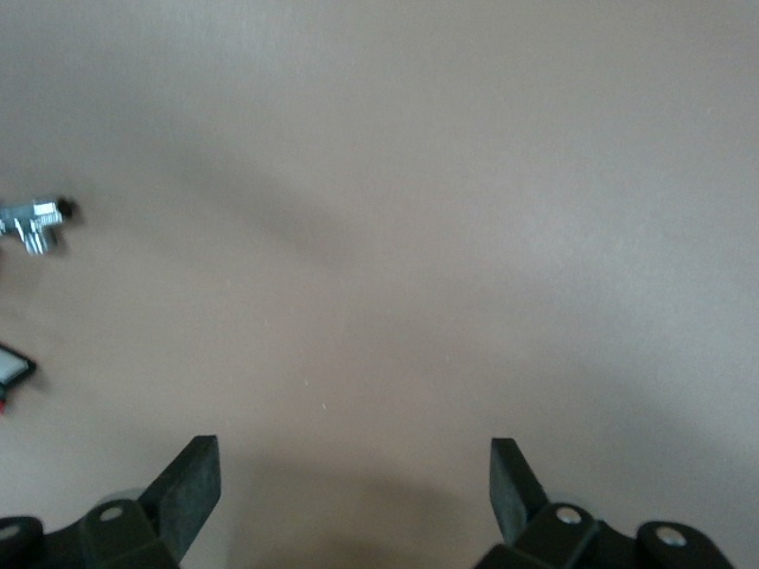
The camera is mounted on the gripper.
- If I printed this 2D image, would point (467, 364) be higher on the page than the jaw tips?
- Yes.
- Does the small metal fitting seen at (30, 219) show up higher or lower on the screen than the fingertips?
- Higher.
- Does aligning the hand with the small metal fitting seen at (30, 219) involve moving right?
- No.
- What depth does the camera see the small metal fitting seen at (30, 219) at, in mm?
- 327 millimeters.
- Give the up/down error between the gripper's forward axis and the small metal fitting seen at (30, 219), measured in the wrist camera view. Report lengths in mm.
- Up 98 millimeters.
